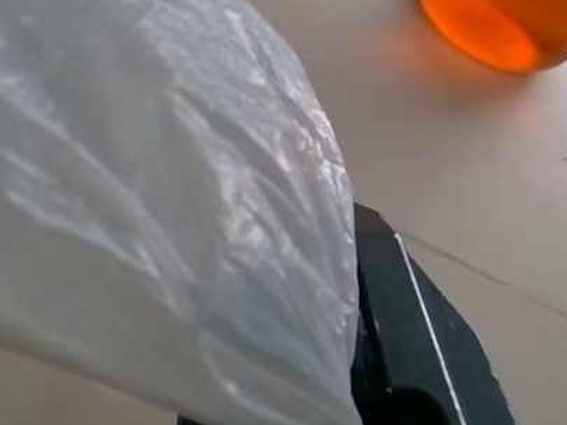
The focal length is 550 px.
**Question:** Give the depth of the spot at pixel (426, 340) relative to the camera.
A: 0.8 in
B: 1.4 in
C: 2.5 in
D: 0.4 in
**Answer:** C: 2.5 in

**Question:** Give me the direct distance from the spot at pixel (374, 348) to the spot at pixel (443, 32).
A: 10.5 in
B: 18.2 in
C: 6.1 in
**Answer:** A: 10.5 in

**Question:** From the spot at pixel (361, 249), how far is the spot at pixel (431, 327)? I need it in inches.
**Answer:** 0.5 in.

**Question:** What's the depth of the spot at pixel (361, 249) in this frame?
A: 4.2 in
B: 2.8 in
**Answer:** B: 2.8 in

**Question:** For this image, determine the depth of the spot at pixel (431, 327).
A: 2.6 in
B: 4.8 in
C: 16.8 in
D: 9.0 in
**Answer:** A: 2.6 in

